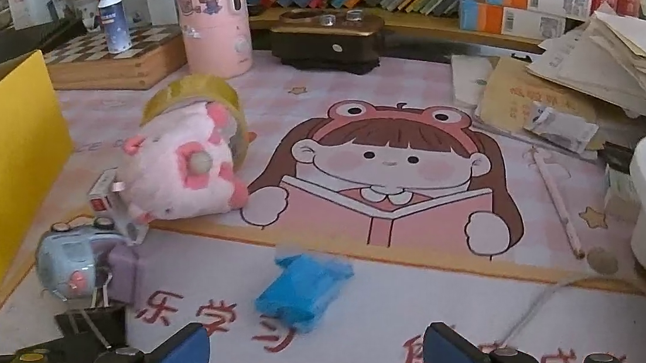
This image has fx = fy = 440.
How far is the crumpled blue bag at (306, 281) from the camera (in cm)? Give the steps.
Real size ≈ 4.3 cm
Edges: (284, 327), (319, 256)
Size in pixels = √((319 - 284)² + (327 - 256)²) = 79 px
Distance from the camera = focal length · real size / size in pixels = 440 · 4.3 / 79 = 23.9 cm
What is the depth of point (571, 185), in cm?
31.3
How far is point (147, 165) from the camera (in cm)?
22.9
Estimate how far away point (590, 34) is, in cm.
41.3
